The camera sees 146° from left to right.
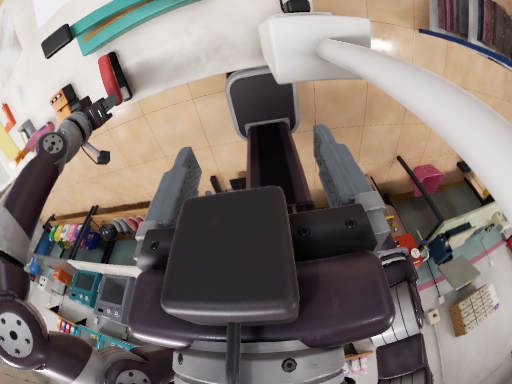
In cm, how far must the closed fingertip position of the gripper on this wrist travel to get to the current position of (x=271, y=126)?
100.0

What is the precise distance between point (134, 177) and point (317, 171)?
1.751m

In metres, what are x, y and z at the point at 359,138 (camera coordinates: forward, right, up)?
(1.488, 0.867, 0.448)

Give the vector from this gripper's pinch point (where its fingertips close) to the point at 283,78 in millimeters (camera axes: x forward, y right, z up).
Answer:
(44, 33, 93)

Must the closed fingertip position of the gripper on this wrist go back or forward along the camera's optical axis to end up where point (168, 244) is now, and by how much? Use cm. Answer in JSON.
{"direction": "back", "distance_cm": 8.0}

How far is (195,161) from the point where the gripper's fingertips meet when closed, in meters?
0.048

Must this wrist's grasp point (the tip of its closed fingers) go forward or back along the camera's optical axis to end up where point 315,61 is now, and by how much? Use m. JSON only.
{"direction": "forward", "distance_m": 0.028}

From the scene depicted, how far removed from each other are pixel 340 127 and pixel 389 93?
153.3 centimetres

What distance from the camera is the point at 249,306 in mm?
35

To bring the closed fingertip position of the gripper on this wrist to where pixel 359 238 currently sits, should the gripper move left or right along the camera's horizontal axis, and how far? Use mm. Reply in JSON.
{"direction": "right", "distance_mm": 38}

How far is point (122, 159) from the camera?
1.562 metres

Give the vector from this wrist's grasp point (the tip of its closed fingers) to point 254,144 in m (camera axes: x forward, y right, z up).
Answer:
(0.833, -0.005, 0.204)

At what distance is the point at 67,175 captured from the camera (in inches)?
64.29

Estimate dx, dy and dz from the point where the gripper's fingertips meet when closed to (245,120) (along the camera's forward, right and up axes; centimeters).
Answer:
(97.5, -6.0, 38.7)

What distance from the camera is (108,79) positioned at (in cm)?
33.4

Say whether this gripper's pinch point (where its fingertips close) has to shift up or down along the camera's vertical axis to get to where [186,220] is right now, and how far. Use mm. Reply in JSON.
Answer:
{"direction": "down", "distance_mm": 42}

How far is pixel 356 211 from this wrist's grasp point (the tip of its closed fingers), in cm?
10.3

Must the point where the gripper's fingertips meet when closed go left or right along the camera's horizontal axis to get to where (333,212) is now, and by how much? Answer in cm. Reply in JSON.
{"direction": "right", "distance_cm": 3.1}

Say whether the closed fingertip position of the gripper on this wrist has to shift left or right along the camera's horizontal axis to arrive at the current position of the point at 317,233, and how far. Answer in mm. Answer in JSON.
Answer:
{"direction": "right", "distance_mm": 24}

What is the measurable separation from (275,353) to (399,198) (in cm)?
255.2
